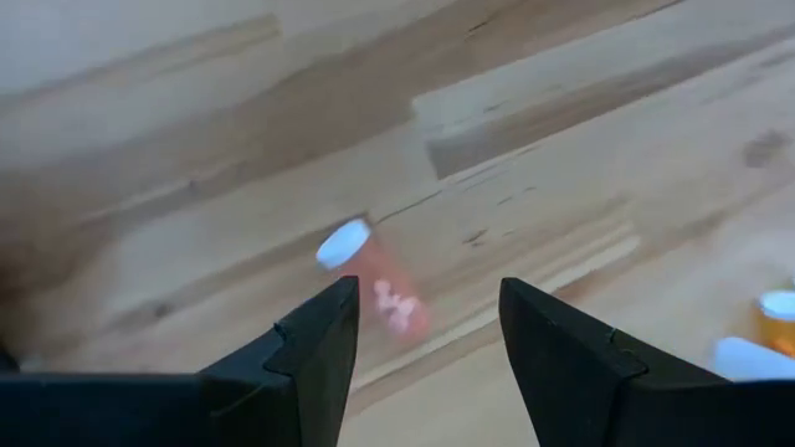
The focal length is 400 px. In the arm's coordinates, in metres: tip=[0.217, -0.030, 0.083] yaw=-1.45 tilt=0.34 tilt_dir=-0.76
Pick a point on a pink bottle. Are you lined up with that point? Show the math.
Pink bottle: at (352, 255)
Where the gripper would land: (366, 237)
Offset right in the image ≈ -0.008 m
Offset up in the image ≈ -0.009 m
Image right, in the arm's axes = (cos(yaw), sin(yaw)) = (cos(-1.45), sin(-1.45)) = (0.121, -0.993)
Image up, in the arm's axes = (-sin(yaw), cos(yaw)) = (0.993, 0.121)
Move = offset right × image right + offset up × image up = -0.008 × (0.121, -0.993) + (-0.009) × (0.993, 0.121) = (-0.010, 0.007) m
New position = tip + move = (0.217, -0.030) + (-0.010, 0.007) = (0.207, -0.023) m
Length of the move = √((-0.010)² + 0.007²) = 0.012 m
Lined up (within 0.02 m)? 0.012 < 0.02, so yes
